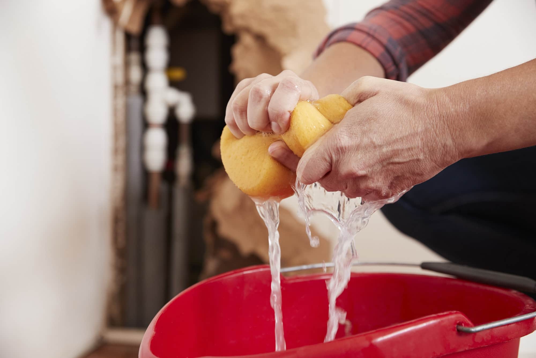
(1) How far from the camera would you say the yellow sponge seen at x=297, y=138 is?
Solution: The yellow sponge seen at x=297, y=138 sits about 48.7 cm away.
